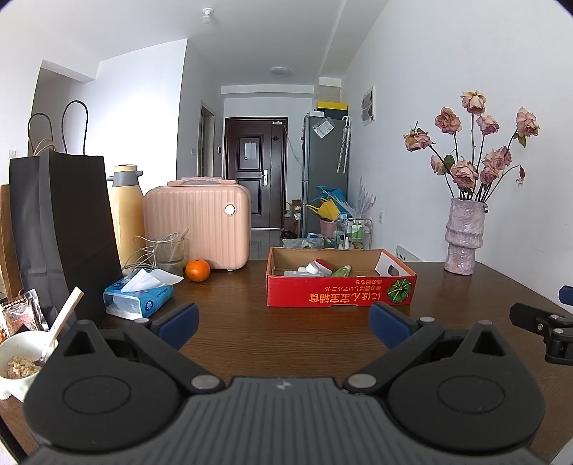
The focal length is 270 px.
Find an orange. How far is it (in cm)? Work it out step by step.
Pixel: (198, 270)
Opposite edges: (198, 259), (198, 282)
Span in the image = 282 − 259 = 23 px
Real span ≈ 5.7 cm
Depth = focal length × real span ÷ span in the image = 270 × 5.7 ÷ 23 = 66.9 cm
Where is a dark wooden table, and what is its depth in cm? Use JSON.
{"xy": [287, 333], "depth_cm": 44.9}
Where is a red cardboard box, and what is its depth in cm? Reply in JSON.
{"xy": [340, 295], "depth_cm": 53.5}
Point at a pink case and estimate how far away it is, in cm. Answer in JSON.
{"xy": [197, 225], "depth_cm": 68.7}
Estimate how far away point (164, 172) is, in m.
2.69
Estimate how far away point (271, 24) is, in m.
2.15
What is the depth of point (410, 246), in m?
1.54
